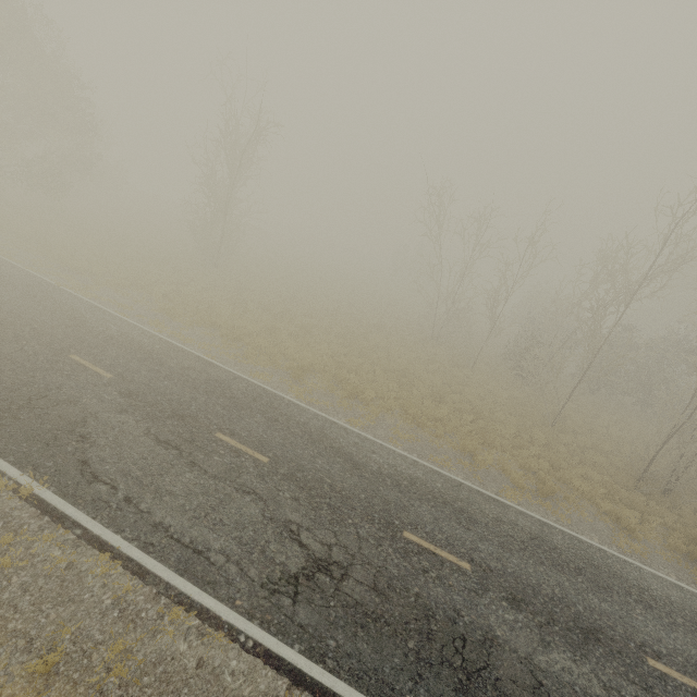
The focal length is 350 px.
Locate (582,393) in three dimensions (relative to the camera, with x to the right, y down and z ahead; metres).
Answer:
(18.21, 3.52, 27.17)

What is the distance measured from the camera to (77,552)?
648 cm

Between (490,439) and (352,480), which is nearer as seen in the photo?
(352,480)

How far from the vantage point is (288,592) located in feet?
22.3

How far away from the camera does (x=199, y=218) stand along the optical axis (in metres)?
26.6

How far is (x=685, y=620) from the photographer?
928 cm

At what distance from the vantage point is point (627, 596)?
371 inches

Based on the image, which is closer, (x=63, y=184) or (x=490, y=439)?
(x=490, y=439)

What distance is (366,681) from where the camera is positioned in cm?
593

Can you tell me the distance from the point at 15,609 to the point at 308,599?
4.74 meters

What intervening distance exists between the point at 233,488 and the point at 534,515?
964 centimetres

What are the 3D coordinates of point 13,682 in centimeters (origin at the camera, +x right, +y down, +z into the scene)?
(-463, 461, 482)

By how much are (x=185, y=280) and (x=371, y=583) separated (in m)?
21.0

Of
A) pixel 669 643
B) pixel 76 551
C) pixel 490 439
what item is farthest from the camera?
pixel 490 439

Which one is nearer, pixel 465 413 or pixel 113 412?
pixel 113 412

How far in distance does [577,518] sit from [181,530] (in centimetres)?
1288

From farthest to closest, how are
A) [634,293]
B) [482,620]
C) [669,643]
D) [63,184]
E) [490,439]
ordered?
[63,184] > [634,293] > [490,439] > [669,643] > [482,620]

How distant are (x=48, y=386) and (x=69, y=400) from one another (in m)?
0.90

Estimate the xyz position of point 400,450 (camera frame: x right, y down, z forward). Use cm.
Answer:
(186, 367, 1256)

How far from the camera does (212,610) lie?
620cm
